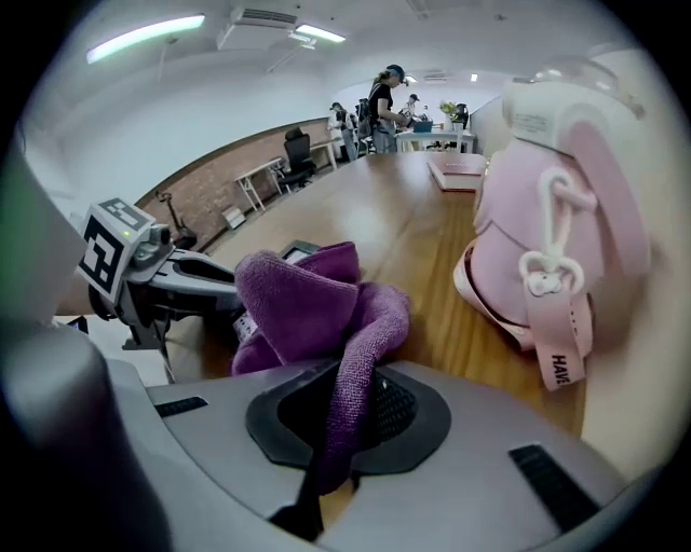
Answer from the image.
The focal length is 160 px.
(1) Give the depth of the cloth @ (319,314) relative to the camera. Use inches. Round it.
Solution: 4
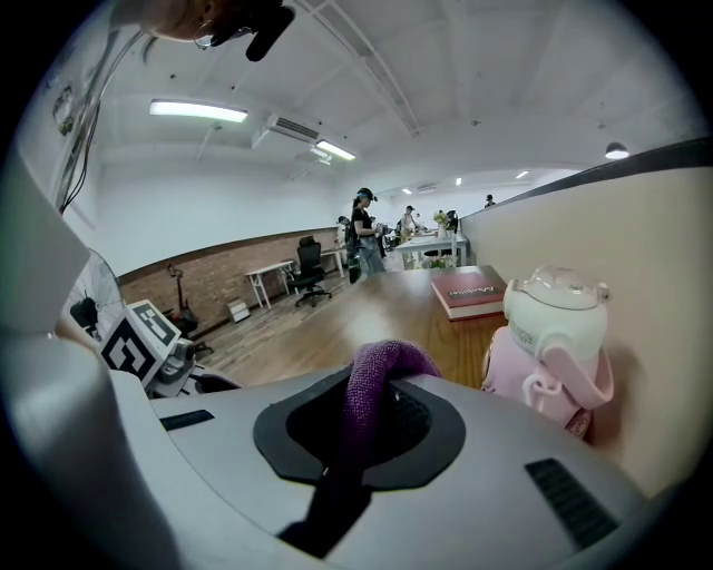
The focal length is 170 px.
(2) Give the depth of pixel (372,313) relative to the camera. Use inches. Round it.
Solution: 19
